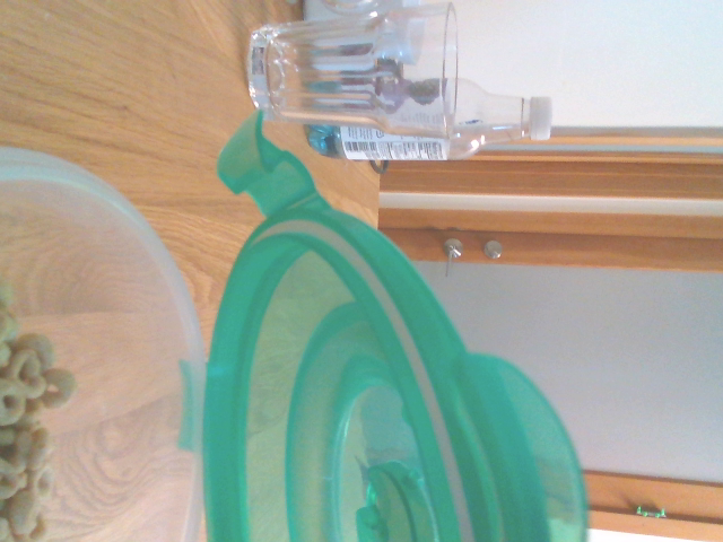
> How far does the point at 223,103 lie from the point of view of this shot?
~41.7 centimetres
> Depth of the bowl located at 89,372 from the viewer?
~30.9 centimetres
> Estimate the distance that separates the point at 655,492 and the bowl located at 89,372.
~230.8 centimetres
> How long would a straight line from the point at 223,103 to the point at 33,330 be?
~19.5 centimetres
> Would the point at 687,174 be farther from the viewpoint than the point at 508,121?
Yes
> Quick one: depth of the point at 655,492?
~223.7 centimetres
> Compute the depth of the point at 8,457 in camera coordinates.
~20.2 centimetres
